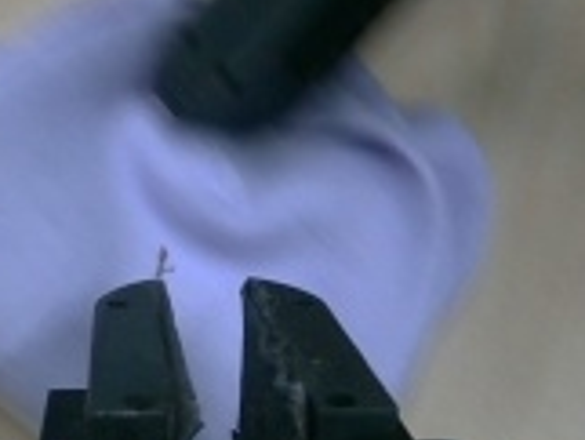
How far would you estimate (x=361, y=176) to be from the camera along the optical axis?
0.129 m

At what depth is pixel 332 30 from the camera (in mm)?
127

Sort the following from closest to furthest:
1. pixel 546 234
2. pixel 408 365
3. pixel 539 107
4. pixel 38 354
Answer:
pixel 38 354 → pixel 408 365 → pixel 546 234 → pixel 539 107

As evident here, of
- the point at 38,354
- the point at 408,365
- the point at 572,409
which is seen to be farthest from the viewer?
the point at 572,409

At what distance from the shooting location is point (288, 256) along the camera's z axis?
12.0cm

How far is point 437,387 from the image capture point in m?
0.146

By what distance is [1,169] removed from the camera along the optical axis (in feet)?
0.347

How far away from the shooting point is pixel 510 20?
21.3cm

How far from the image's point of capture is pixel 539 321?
0.531 ft

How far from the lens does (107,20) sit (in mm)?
122

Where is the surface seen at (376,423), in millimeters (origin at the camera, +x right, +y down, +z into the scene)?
(7, 17, 68)

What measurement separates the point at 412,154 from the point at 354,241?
0.058 feet

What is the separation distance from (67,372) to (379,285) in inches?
1.94

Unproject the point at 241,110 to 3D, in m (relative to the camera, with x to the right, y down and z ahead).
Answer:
(-0.008, -0.016, 0.120)

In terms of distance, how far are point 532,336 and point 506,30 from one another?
0.085 m

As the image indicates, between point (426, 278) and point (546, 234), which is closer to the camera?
point (426, 278)

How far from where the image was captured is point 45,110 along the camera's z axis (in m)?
0.112

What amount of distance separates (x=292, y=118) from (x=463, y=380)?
0.058 m

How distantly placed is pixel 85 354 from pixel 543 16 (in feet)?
0.527

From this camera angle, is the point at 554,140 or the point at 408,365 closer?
the point at 408,365

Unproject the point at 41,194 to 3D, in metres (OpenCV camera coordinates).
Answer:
(-0.035, -0.004, 0.108)

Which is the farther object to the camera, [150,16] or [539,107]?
[539,107]

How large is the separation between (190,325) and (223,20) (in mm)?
45
